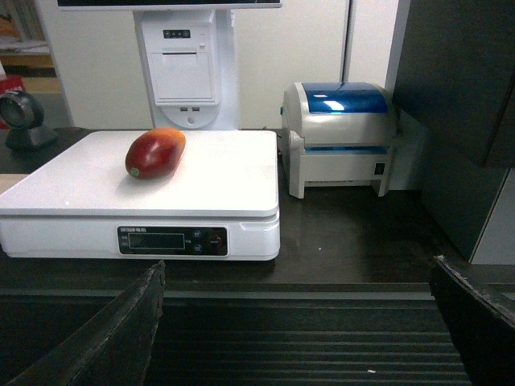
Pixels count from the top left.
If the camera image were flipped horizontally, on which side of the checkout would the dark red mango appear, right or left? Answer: Right.
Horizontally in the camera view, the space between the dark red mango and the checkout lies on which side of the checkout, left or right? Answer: Left.
